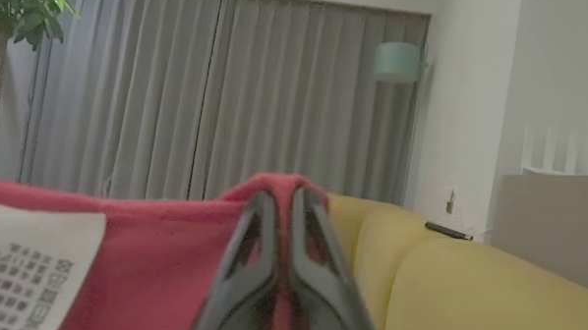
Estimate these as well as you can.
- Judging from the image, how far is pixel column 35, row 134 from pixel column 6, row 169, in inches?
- It's about 14.4 inches.
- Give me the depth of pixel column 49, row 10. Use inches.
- 119.7 inches or so.
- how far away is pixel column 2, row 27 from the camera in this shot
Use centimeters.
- Around 303.6 centimeters.
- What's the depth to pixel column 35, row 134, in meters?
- The camera is 3.738 meters from pixel column 35, row 134.
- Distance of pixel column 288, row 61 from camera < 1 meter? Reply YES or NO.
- NO
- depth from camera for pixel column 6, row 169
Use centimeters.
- It's 352.6 centimeters away.
